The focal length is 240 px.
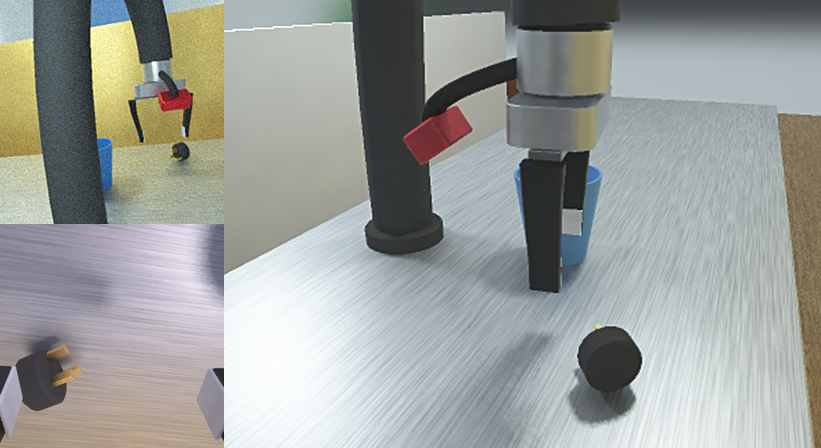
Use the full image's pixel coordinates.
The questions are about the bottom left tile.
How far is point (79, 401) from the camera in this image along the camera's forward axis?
0.224 m

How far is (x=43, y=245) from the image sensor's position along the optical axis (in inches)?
5.81

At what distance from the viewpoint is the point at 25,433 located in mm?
245

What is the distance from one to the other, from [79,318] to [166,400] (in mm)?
120

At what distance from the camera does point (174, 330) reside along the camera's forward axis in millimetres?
190

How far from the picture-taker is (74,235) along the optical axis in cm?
14.6

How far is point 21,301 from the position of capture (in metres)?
0.166

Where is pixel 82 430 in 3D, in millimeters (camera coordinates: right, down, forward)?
(-32, 101, 248)

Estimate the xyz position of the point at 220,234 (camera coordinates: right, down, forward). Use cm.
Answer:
(6.6, -6.2, 15.5)

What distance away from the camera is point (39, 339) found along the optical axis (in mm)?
184

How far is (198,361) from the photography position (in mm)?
209
